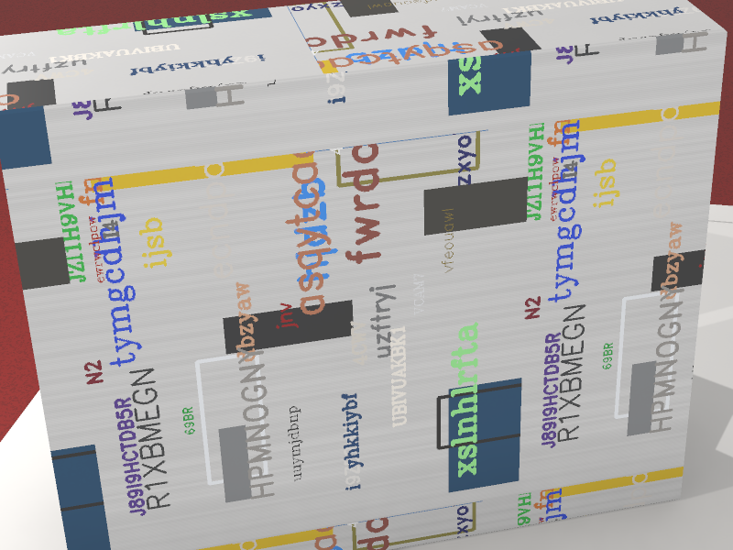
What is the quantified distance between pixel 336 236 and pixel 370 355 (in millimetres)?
42

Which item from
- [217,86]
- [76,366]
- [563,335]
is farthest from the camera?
[563,335]

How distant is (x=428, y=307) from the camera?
1.388 feet

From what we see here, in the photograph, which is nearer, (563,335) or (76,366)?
(76,366)

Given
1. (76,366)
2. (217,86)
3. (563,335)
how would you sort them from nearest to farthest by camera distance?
1. (217,86)
2. (76,366)
3. (563,335)

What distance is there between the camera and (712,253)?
628 millimetres

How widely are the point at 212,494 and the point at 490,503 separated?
0.091 metres

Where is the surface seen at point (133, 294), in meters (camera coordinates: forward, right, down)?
(0.399, -0.064, 0.005)

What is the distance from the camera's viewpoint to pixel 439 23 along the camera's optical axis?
0.411 metres

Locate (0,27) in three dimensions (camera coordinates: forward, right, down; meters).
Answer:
(1.894, -0.480, -0.324)

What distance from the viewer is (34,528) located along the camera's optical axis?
1.577 ft

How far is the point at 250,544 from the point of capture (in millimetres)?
451

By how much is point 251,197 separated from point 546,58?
0.291ft

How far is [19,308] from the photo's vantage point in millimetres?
1272

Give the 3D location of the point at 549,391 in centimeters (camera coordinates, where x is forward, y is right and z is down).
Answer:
(44.8, 5.7, 3.6)

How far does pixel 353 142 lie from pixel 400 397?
8.7cm

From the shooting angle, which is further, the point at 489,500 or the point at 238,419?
the point at 489,500

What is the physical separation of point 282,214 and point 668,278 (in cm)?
12.3

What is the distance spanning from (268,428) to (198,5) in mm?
1585

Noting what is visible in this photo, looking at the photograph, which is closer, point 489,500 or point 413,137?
point 413,137

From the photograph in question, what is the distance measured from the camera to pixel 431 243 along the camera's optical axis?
0.413 metres

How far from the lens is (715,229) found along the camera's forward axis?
0.646 metres

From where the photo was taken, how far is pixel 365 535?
46.0 centimetres
